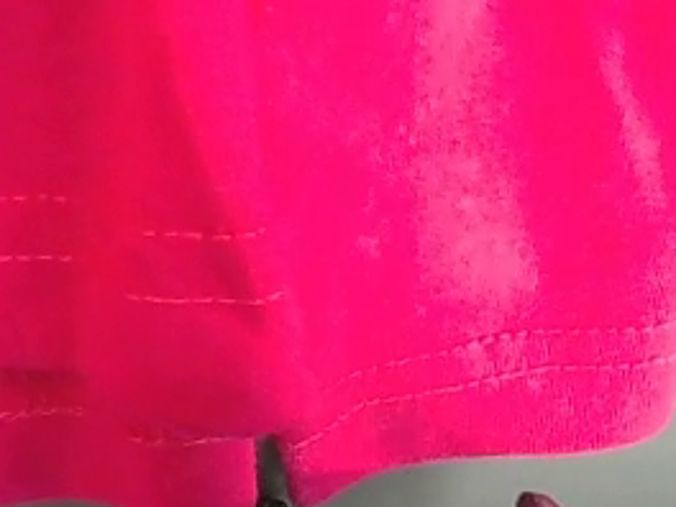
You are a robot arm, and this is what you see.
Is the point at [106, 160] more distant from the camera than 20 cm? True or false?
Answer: False.
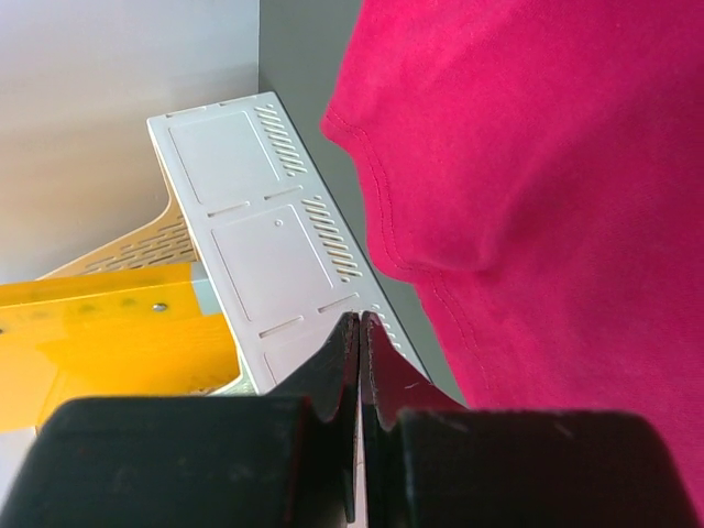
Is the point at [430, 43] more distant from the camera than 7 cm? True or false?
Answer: True.
